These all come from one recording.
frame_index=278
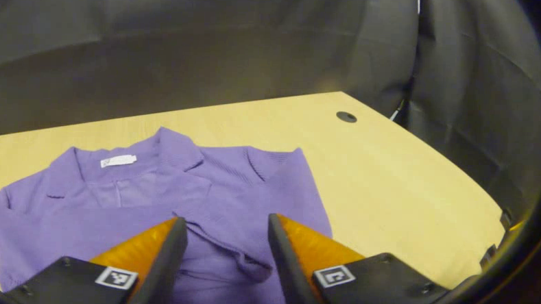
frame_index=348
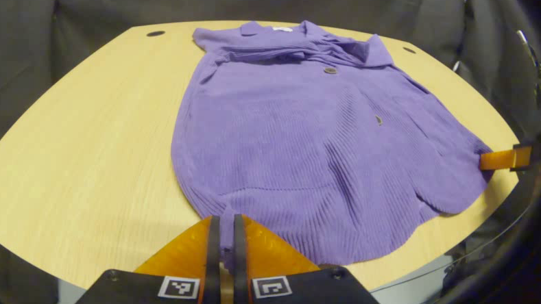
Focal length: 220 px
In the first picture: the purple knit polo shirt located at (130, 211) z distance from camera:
8 in
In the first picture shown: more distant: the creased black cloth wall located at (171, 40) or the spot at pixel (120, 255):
The creased black cloth wall located at (171, 40)
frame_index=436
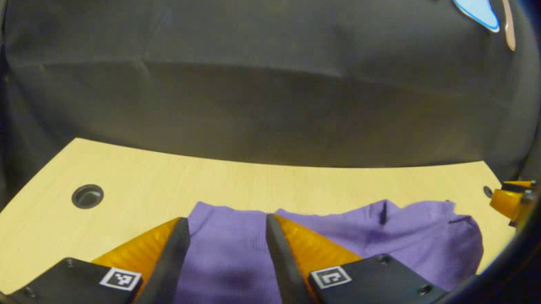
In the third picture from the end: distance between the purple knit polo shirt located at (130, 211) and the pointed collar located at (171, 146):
5 in
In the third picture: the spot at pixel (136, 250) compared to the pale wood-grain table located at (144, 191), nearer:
The spot at pixel (136, 250)
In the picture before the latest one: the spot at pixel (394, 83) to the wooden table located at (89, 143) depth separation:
7 in
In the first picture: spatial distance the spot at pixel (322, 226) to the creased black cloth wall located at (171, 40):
17 in
